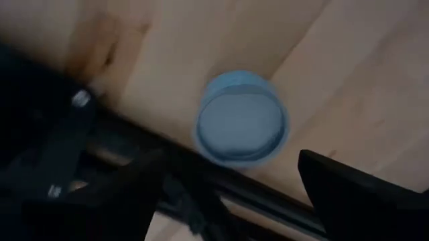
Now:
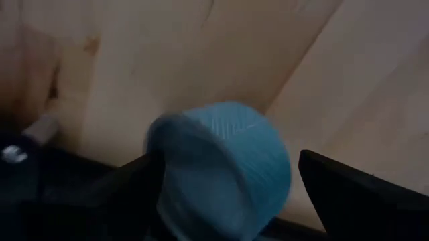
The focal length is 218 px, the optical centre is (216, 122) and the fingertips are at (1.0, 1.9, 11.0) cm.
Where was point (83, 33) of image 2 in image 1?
[140, 16]
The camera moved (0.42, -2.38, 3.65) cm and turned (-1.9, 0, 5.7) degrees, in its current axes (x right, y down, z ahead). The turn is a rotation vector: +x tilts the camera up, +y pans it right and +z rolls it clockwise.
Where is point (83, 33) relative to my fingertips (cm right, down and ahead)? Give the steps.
In image 1: (140, 16)
Lens distortion: small
With the camera's turn undone = (140, 16) rotated by (1.9, 0, -5.7) degrees = (128, 15)
Disparity in x = 128 − 83 = 45 px
Pixels from centre = 128 − 216 = -88 px
Depth = (focal length × move right − pixels from centre × move ahead) ÷ disparity = (218 × 0.42 − (-88) × 3.65) ÷ 45 = (91.56 − (-321.2)) ÷ 45 = 412.76 ÷ 45 = 9.2 cm
Right of the camera = (x − centre x) × depth ÷ focal length = (83 − 216) × 9.2 ÷ 218 = -5.6 cm
Down from the camera = (y − centre y) × depth ÷ focal length = (33 − 122) × 9.2 ÷ 218 = -3.8 cm
From the fingertips = (right, down, depth) − fingertips = (-5.6, -3.8, 9.2) − (1.0, 1.9, 11.0) = (-6.6, -5.7, -1.8) cm
Between the fingers? no
